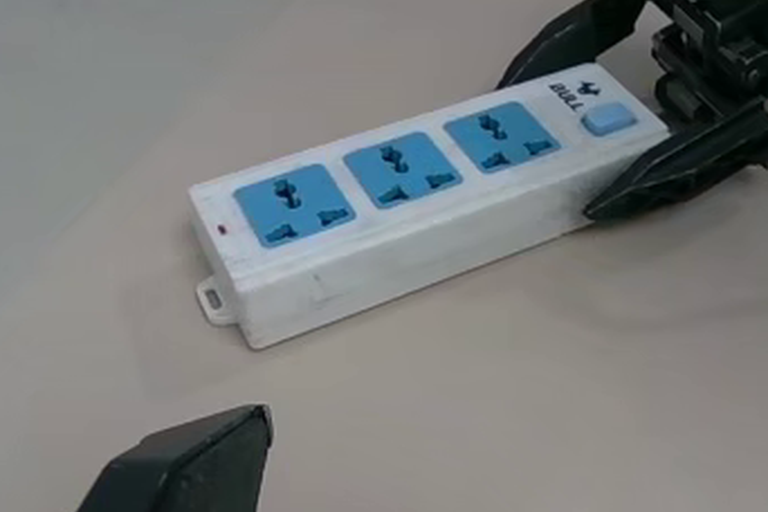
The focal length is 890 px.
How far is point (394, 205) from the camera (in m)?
0.311
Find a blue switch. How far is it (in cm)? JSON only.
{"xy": [607, 117], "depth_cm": 33.9}
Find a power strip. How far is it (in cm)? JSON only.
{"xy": [331, 230], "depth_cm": 30.3}
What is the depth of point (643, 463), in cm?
28.3
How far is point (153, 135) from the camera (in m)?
0.371
